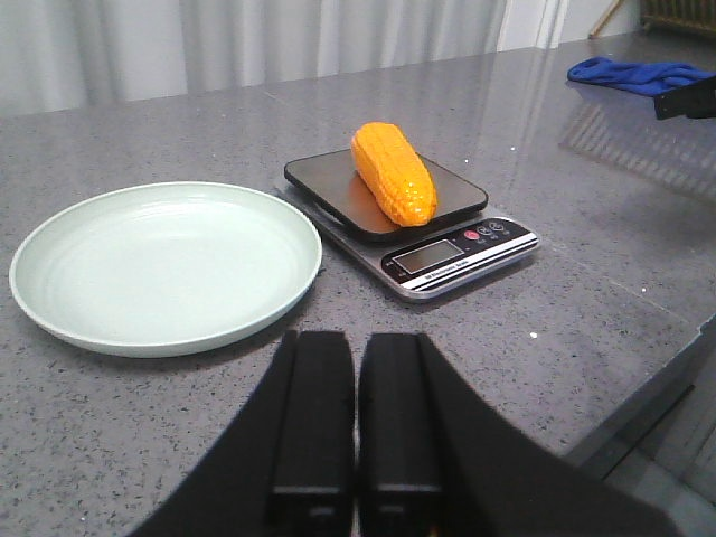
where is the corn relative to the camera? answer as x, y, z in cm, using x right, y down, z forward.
[2.5, -5.4, 41.6]
